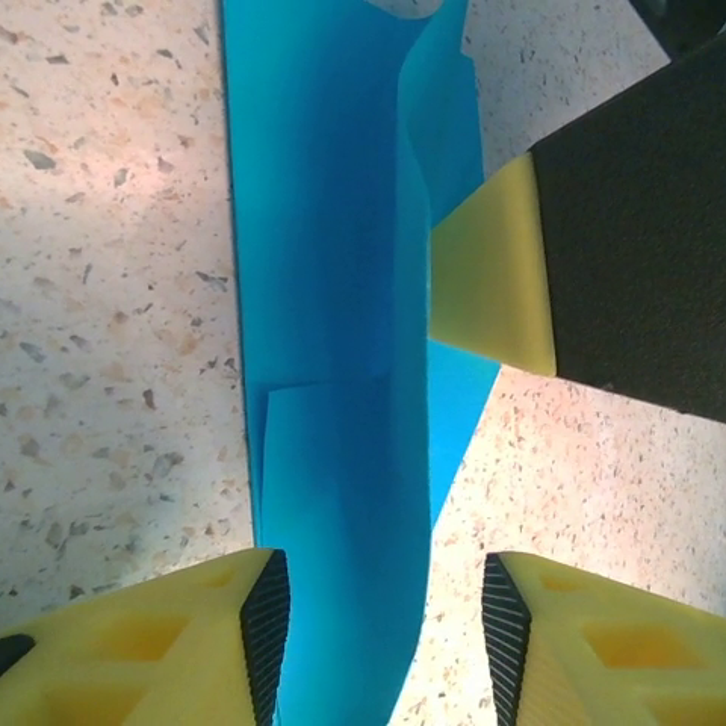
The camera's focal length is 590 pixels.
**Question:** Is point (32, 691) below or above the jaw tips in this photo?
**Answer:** Below.

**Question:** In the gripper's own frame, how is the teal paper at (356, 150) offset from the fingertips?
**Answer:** 8 mm to the left, 53 mm up, 86 mm forward.

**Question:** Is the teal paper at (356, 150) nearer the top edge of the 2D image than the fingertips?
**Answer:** Yes.

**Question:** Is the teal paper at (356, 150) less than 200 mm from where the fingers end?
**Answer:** Yes.

